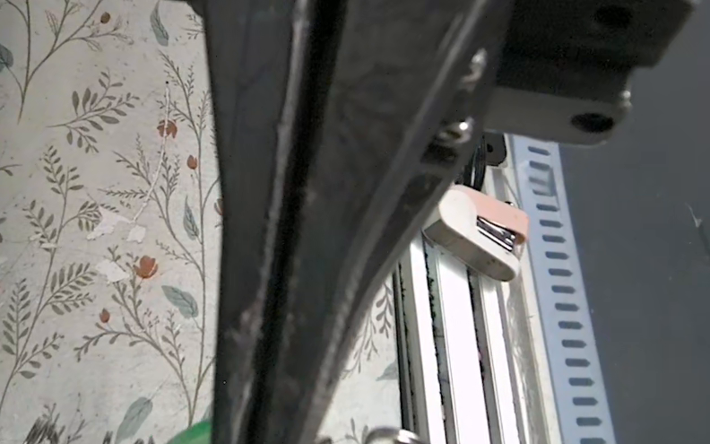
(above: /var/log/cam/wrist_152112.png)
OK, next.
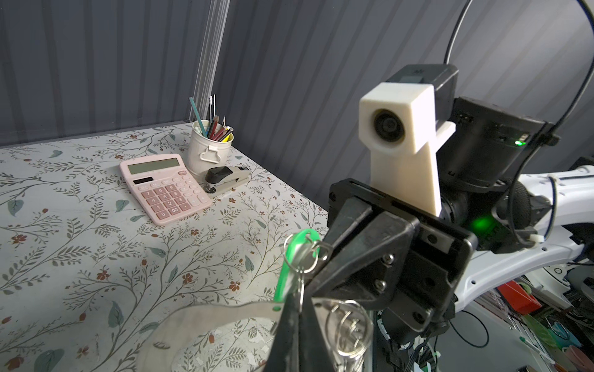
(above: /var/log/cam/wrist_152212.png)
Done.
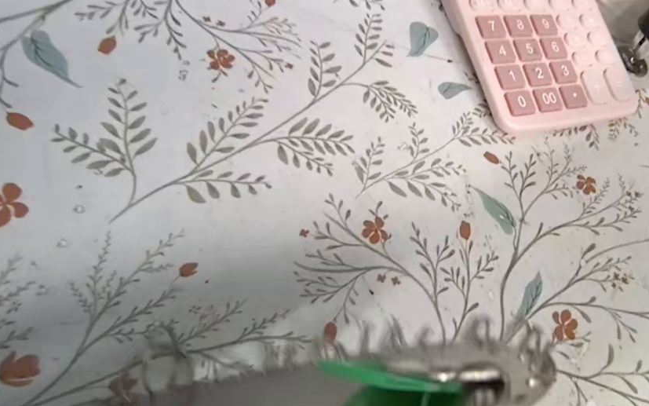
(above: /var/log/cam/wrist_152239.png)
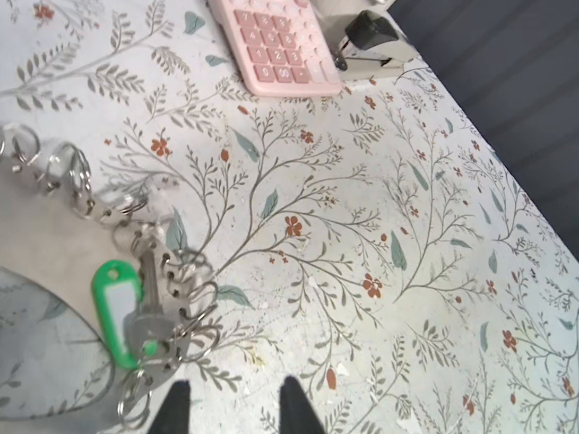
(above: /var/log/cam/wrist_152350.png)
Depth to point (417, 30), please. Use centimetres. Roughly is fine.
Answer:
60 centimetres
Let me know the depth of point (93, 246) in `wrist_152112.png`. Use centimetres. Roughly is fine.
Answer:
32 centimetres
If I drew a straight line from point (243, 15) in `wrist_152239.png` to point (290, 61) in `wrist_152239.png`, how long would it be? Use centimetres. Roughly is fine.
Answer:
4 centimetres
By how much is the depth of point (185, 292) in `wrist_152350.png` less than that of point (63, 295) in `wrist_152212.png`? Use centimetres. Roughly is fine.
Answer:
6 centimetres
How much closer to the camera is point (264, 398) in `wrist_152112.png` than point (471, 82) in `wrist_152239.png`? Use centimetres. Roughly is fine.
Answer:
23 centimetres
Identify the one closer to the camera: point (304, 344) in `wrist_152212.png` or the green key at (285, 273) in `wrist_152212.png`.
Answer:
point (304, 344) in `wrist_152212.png`
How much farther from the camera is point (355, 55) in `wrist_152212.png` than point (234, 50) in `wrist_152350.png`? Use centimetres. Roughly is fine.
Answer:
26 centimetres
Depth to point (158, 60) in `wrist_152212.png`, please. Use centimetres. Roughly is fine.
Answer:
55 centimetres
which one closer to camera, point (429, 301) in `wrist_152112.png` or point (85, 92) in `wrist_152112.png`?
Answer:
point (85, 92) in `wrist_152112.png`
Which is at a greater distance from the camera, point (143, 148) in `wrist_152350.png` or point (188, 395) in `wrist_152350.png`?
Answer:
point (143, 148) in `wrist_152350.png`
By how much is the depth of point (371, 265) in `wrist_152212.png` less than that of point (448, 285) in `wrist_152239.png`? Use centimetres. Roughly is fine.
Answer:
11 centimetres
